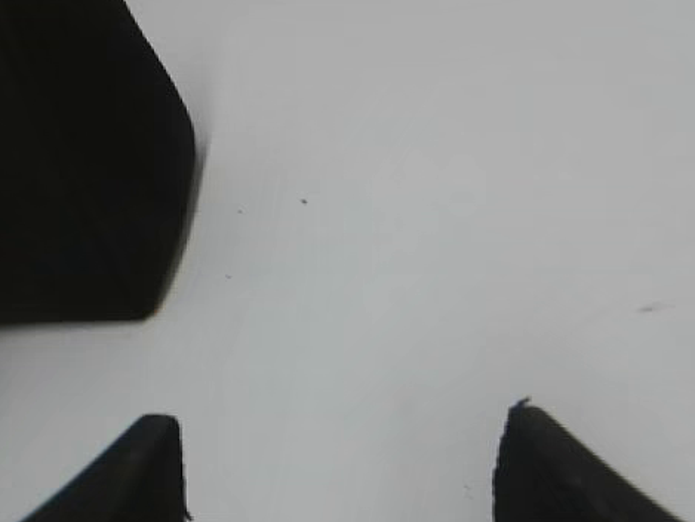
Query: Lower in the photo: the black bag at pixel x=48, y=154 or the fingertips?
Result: The fingertips are lower in the photo.
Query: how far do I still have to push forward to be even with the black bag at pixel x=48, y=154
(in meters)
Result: The black bag at pixel x=48, y=154: 0.243 meters.
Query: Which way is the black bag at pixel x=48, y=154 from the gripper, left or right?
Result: From what I can see, left.
